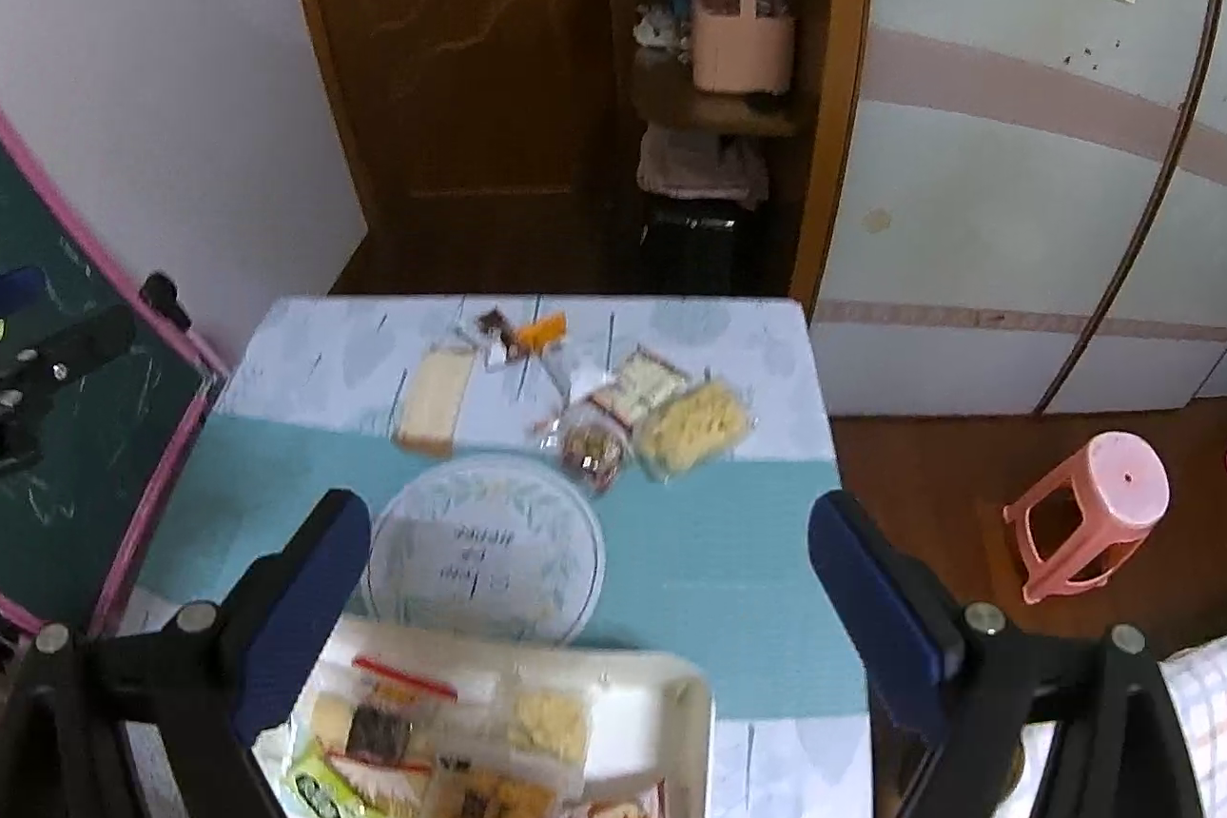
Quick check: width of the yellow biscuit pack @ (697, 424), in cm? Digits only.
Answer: 7
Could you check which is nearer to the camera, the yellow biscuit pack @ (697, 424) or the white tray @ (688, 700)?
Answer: white tray
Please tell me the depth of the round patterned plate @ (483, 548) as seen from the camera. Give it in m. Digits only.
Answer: 0.45
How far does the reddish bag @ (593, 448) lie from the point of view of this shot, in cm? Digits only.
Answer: 48
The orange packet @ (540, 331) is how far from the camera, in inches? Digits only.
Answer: 24
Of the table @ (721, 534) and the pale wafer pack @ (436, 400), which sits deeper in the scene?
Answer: pale wafer pack
